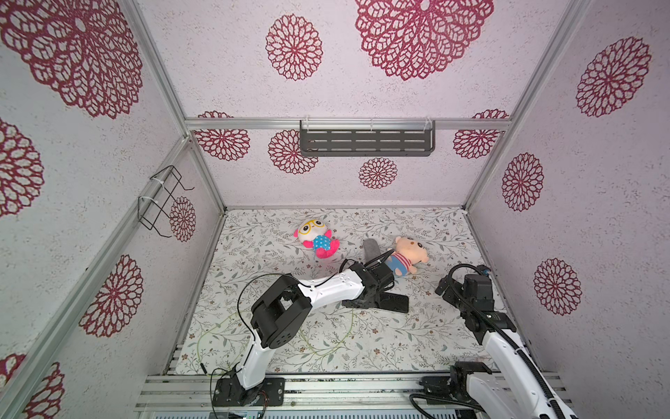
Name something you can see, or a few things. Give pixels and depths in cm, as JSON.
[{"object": "aluminium base rail", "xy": [325, 394], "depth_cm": 76.6}]
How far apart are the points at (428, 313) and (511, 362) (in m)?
0.414
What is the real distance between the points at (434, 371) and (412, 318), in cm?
17.0
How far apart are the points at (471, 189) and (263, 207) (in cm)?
98.7
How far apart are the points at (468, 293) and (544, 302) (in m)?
0.386
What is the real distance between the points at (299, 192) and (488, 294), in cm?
86.3
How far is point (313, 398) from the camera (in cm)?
74.5
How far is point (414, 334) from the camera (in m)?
0.864
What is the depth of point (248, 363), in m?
0.590
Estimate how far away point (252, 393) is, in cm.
64.9
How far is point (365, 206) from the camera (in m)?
1.277
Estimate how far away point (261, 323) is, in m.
0.531
